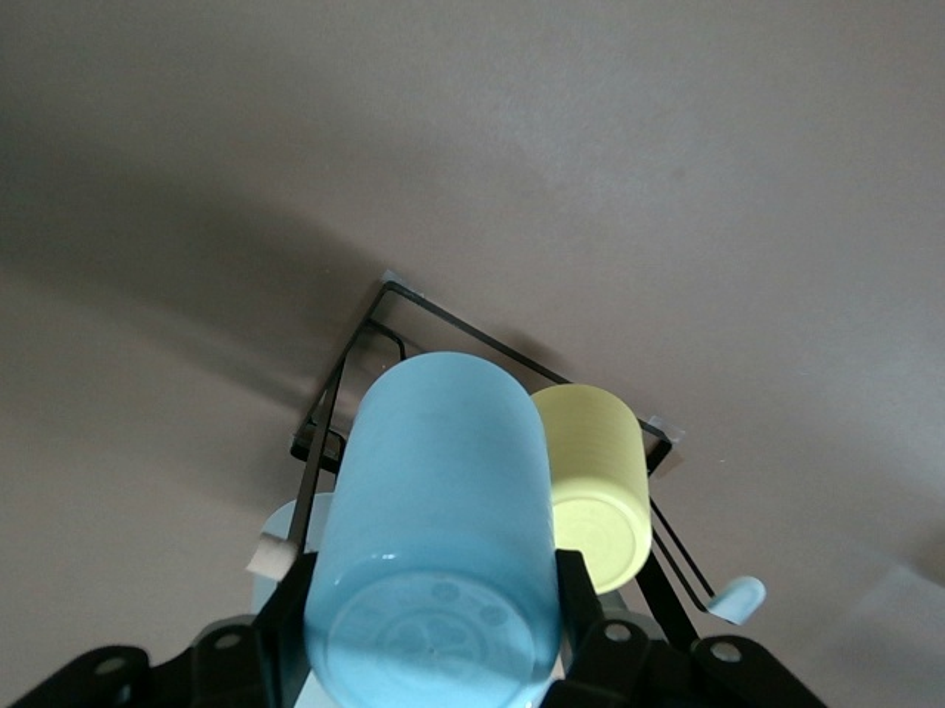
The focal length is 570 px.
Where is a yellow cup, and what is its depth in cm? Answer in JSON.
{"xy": [594, 478], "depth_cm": 22.9}
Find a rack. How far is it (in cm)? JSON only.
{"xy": [374, 306], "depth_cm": 34.6}
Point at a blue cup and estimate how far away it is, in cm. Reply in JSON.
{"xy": [437, 546], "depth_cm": 11.9}
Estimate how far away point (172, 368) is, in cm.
34.9
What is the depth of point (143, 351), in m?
0.342
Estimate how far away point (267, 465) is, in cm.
38.6
